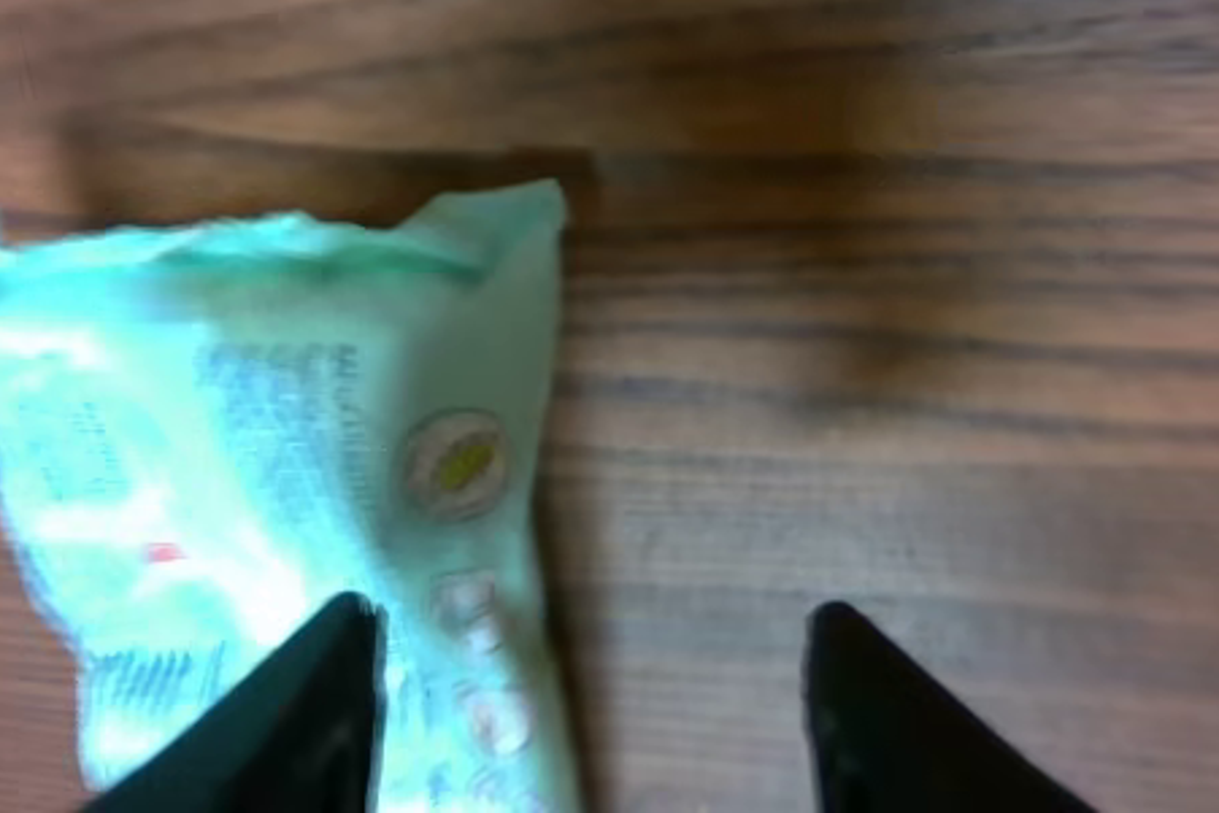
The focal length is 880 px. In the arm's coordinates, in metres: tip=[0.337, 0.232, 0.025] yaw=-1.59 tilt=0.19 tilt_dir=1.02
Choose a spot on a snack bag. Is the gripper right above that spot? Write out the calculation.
Snack bag: pixel (250, 390)
Spot straight below the gripper: (652, 496)
Offset right in the picture ≈ -0.039 m
Offset up in the picture ≈ 0.027 m
Picture right, in the arm's axes = (cos(yaw), sin(yaw)) = (cos(-1.59), sin(-1.59)) = (-0.019, -1.000)
Picture up, in the arm's axes = (-sin(yaw), cos(yaw)) = (1.000, -0.019)
Move = offset right × picture right + offset up × picture up = -0.039 × (-0.019, -1.000) + 0.027 × (1.000, -0.019) = (0.028, 0.038) m
Goal = tip + move = (0.337, 0.232) + (0.028, 0.038) = (0.365, 0.270) m
Distance to move = √(0.028² + 0.038²) = 0.047 m
Lined up (within 0.02 m)? 0.047 ≥ 0.02, so no
